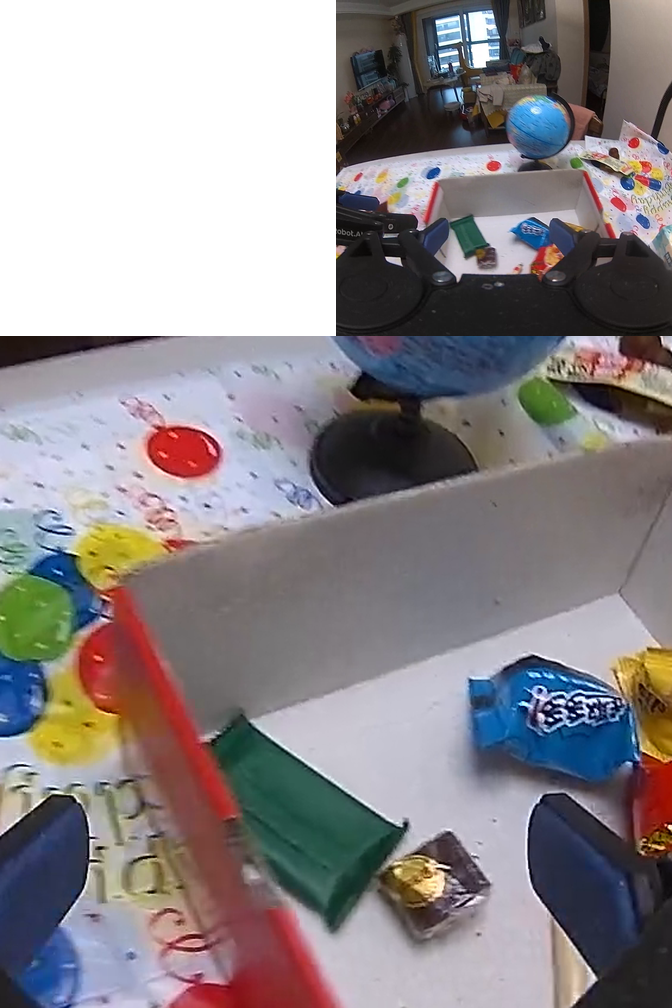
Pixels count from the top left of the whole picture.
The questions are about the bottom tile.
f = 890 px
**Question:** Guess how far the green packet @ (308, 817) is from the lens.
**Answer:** 345 mm.

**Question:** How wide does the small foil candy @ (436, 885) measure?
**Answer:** 36 mm.

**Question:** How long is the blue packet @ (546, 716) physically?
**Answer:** 76 mm.

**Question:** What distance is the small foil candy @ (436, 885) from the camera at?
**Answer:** 315 mm.

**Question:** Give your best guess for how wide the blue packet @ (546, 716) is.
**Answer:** 47 mm.

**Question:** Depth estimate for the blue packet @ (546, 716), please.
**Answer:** 357 mm.

